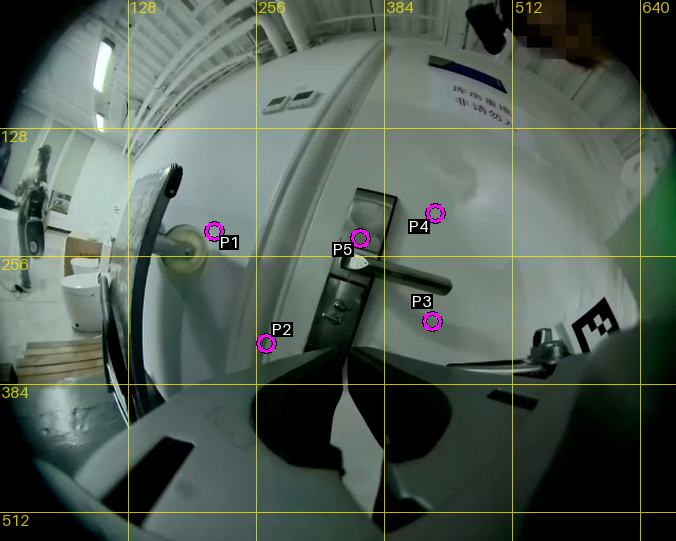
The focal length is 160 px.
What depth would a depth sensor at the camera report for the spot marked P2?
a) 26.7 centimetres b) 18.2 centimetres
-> a
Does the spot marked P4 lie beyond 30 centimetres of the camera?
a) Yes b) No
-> b
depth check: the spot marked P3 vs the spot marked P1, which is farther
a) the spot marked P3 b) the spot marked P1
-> b
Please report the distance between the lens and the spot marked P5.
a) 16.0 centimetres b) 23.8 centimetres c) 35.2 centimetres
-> b
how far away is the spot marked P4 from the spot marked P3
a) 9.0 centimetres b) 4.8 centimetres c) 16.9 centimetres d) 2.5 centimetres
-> c
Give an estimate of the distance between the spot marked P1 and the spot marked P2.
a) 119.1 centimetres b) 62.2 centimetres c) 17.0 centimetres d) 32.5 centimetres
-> d
